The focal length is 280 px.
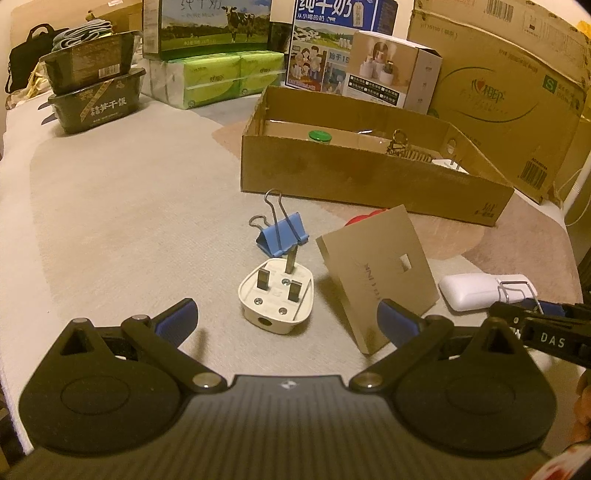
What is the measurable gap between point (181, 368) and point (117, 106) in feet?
1.722

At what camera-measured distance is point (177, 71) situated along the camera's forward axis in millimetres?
409

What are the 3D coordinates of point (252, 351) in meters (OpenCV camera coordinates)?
(-0.023, 0.075, 0.164)

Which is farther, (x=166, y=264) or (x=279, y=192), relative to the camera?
(x=279, y=192)

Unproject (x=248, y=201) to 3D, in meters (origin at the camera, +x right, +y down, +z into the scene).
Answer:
(-0.040, -0.032, 0.272)

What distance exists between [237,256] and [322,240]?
80 millimetres

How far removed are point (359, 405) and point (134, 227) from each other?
0.240 m

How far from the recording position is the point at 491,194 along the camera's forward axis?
0.866ft

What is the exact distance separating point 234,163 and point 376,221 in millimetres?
199

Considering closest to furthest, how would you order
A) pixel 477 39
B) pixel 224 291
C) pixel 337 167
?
pixel 224 291
pixel 337 167
pixel 477 39

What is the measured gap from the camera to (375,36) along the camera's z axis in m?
0.364

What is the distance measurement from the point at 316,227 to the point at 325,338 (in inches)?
4.35

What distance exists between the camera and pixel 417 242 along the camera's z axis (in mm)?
205

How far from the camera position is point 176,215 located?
246mm

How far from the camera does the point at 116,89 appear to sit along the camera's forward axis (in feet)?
1.234

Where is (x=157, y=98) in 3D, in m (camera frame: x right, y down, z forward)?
(-0.281, -0.291, 0.494)

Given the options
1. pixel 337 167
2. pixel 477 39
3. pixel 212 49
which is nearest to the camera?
pixel 337 167

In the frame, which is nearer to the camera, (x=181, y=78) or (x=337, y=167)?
(x=337, y=167)

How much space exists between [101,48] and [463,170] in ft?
2.041

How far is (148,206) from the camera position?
24.9 cm

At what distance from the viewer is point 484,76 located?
359 millimetres

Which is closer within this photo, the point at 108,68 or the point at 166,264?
the point at 166,264

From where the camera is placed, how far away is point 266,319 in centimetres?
16.7
